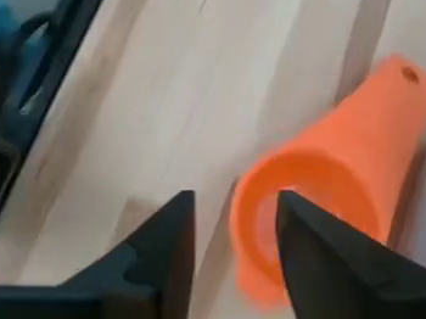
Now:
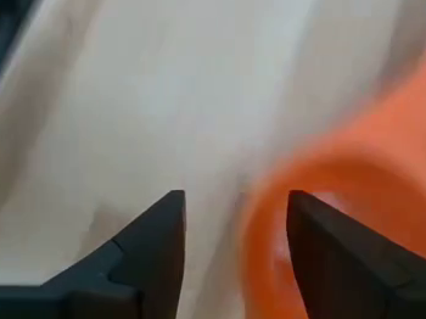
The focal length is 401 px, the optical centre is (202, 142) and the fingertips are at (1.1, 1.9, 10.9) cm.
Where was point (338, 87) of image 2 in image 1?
[302, 104]
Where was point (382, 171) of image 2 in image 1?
[328, 164]
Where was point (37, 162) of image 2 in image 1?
[81, 165]
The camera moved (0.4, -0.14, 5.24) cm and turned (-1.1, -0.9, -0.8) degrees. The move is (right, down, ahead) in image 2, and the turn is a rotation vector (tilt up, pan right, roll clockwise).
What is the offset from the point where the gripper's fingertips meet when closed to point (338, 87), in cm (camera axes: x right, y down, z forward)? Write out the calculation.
Same point in image 1: (302, 104)
Lens distortion: small
With the camera's turn undone = (302, 104) rotated by (1.1, 0.9, 0.8) degrees = (310, 98)
Disparity in x = 310 - 338 = -28 px
Pixels from centre = 310 - 202 = 108 px
Depth = (focal length * move right - pixels from centre * move ahead) / disparity = (401 * 0.4 - 108 * 5.24) / (-28) = (160.4 - 565.92) / (-28) = -405.52 / (-28) = 14.5 cm
Right of the camera = (x - centre x) * depth / focal length = (338 - 202) * 14.5 / 401 = 4.9 cm
Down from the camera = (y - centre y) * depth / focal length = (87 - 142) * 14.5 / 401 = -2.0 cm
Offset = (right, down, depth) - fingertips = (4.9, -2.0, 14.5) - (1.1, 1.9, 10.9) = (3.8, -3.9, 3.6) cm
Between the fingers? no
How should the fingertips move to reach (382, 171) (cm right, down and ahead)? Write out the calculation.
Same point in image 1: (328, 164)
Lens distortion: small
With the camera's turn undone = (328, 164) rotated by (1.1, 0.9, 0.8) degrees = (335, 158)
Disparity in x = 335 - 382 = -47 px
Pixels from centre = 335 - 202 = 133 px
Depth = (focal length * move right - pixels from centre * move ahead) / disparity = (401 * 0.4 - 133 * 5.24) / (-47) = (160.4 - 696.92) / (-47) = -536.52 / (-47) = 11.4 cm
Right of the camera = (x - centre x) * depth / focal length = (382 - 202) * 11.4 / 401 = 5.1 cm
Down from the camera = (y - centre y) * depth / focal length = (171 - 142) * 11.4 / 401 = 0.8 cm
Offset = (right, down, depth) - fingertips = (5.1, 0.8, 11.4) - (1.1, 1.9, 10.9) = (4.0, -1.1, 0.5) cm
Between the fingers? maybe
